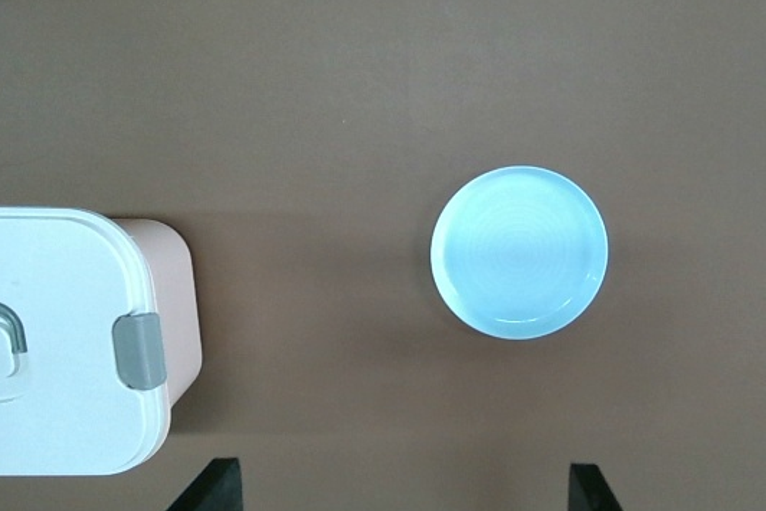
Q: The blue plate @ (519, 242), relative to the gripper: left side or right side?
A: right
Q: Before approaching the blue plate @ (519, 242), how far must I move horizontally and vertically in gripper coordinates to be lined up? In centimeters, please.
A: 9.1 cm right, 4.2 cm up
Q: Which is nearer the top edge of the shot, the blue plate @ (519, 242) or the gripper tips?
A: the blue plate @ (519, 242)
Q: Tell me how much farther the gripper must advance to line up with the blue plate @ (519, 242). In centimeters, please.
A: 43.4 cm
